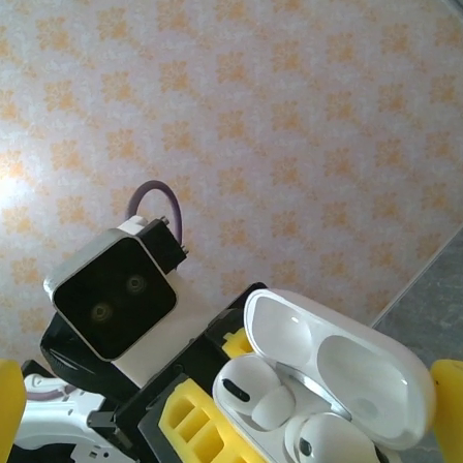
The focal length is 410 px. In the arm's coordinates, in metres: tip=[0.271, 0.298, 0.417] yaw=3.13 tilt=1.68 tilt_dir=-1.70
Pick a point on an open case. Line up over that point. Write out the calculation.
Open case: pixel (344, 364)
Where the gripper would land: (284, 421)
Offset right in the image ≈ 0.020 m
Offset up in the image ≈ 0.003 m
Image right, in the arm's axes = (cos(yaw), sin(yaw)) = (cos(3.13), sin(3.13)) = (-1.000, 0.012)
Image up, in the arm's axes = (-sin(yaw), cos(yaw)) = (-0.012, -1.000)
Move = offset right * image right + offset up * image up = 0.020 * (-1.000, 0.012) + 0.003 * (-0.012, -1.000) = (-0.020, -0.003) m
Target = tip + move = (0.271, 0.298) + (-0.020, -0.003) = (0.251, 0.295) m
Length of the move = sqrt((-0.020)^2 + (-0.003)^2) = 0.02022 m
Lined up to begin with (within 0.02 m)? 0.02022 >= 0.02, so no
